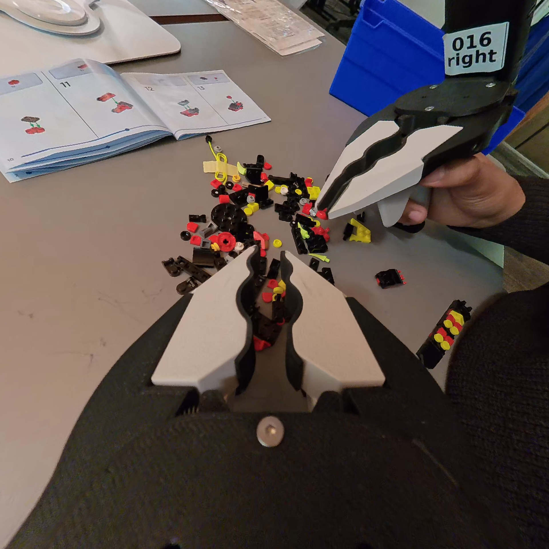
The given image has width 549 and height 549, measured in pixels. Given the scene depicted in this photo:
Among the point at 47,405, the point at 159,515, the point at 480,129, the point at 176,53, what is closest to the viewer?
the point at 159,515

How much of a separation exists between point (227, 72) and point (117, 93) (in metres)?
0.18

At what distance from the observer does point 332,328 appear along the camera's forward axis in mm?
80

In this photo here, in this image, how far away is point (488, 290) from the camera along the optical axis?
0.29 meters

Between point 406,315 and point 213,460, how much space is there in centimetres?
22.8

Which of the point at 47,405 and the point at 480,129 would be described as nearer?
the point at 47,405

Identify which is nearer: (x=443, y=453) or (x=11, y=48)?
(x=443, y=453)

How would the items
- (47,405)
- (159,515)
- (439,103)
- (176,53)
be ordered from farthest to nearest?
1. (176,53)
2. (439,103)
3. (47,405)
4. (159,515)

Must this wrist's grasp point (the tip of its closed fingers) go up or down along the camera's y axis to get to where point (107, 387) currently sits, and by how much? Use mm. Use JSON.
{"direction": "down", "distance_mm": 45}

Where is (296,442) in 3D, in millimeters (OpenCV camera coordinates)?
(5, 35, 49)

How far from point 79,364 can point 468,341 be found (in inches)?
12.39

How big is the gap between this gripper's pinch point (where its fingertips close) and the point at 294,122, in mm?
257

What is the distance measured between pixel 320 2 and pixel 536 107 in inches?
105.04

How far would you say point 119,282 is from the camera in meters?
0.15

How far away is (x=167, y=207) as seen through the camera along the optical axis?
19.3 centimetres

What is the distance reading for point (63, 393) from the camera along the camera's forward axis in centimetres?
12.2

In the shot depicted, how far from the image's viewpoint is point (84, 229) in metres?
0.16

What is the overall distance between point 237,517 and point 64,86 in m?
0.31

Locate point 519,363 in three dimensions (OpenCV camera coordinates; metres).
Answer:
(0.204, 0.074, 0.191)

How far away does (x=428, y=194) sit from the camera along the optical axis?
21.7 centimetres

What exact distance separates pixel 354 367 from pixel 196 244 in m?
0.15

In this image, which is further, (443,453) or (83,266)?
(83,266)

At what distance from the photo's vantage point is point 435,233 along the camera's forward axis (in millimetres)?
306

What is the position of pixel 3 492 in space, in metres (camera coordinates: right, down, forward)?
(-0.119, 0.096, 0.101)

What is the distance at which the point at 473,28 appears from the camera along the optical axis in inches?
6.13

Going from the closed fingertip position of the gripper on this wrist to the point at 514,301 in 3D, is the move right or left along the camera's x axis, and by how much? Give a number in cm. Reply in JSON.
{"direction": "right", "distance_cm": 26.7}

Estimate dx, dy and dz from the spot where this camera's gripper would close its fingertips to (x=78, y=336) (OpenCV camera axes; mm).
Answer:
(-115, 51, -18)
